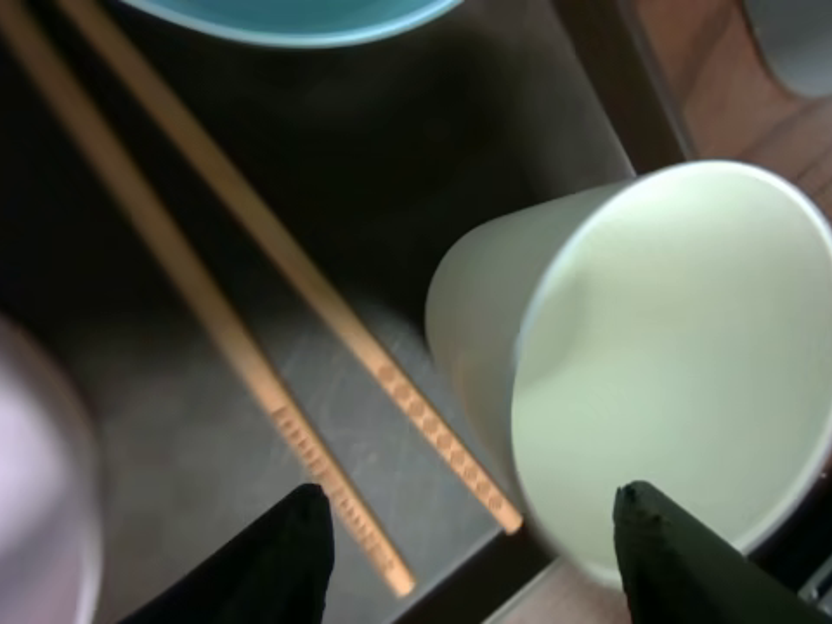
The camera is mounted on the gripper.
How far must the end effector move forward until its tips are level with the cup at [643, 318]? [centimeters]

6.4

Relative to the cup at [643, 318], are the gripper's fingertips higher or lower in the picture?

lower

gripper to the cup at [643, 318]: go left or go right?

right

